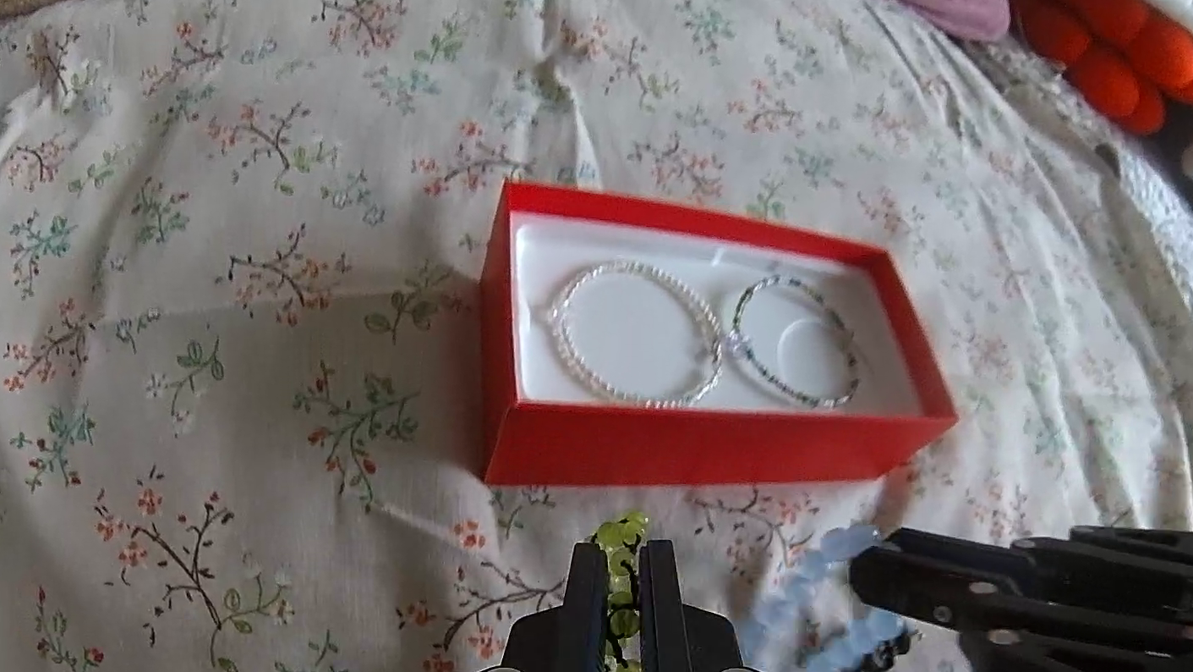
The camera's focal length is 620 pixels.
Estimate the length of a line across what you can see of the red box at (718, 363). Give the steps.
Actual size: about 10.8 cm
Edges: (718, 212), (718, 483)
Size in the image = 483 - 212 = 271 px
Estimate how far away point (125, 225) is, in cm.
21.3
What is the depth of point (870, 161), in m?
0.397
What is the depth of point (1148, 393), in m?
0.391
